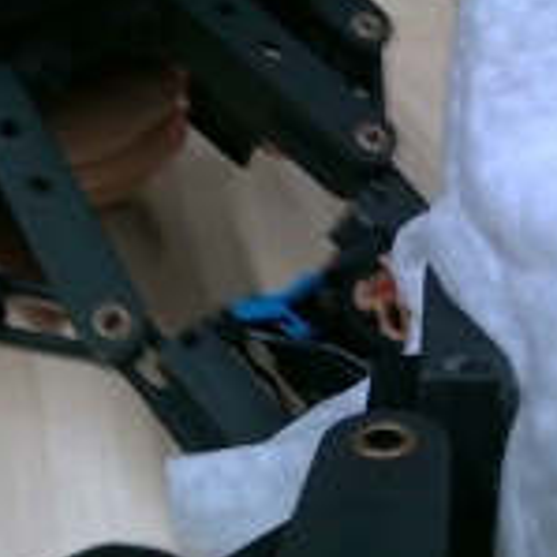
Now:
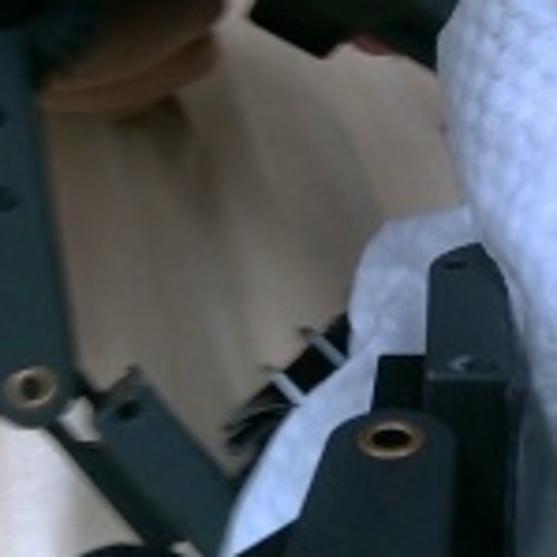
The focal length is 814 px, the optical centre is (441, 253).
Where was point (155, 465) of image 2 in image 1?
moved
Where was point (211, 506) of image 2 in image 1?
moved
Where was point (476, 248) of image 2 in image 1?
moved
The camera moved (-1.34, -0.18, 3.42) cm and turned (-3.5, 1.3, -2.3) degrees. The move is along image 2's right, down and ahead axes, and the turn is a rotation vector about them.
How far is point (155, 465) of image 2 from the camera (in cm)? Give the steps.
In image 1: it moved, so can't triangulate
Depth ≈ 10.3 cm
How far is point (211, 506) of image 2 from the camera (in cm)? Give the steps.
In image 1: it moved, so can't triangulate
Depth ≈ 9.7 cm
